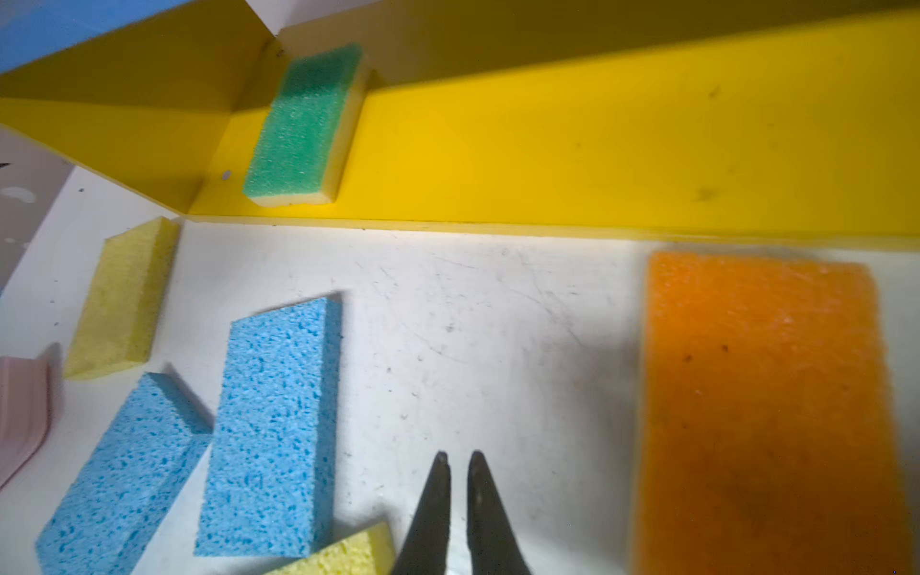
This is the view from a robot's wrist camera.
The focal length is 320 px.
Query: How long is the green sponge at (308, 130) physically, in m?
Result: 0.119 m
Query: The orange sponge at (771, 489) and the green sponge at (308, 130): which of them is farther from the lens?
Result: the green sponge
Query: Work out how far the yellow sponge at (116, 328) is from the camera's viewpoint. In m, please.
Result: 0.258 m
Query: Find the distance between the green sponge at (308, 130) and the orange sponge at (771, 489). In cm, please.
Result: 28.8 cm
